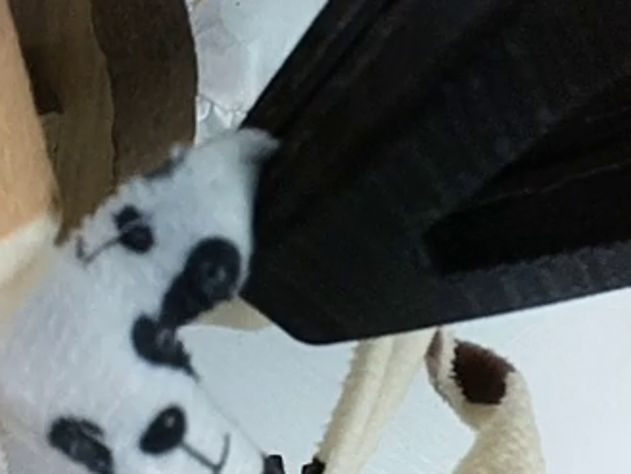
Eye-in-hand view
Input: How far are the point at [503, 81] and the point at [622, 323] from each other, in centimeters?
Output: That's roughly 27.3 centimeters.
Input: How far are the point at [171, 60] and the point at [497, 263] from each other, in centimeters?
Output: That's roughly 4.6 centimeters.
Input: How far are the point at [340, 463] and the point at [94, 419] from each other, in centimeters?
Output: That's roughly 4.7 centimeters.
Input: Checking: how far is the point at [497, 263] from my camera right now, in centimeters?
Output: About 5.5 centimeters from the camera.
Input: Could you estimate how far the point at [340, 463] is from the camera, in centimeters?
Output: It's about 8.6 centimeters away.
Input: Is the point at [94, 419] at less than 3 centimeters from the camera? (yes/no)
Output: no
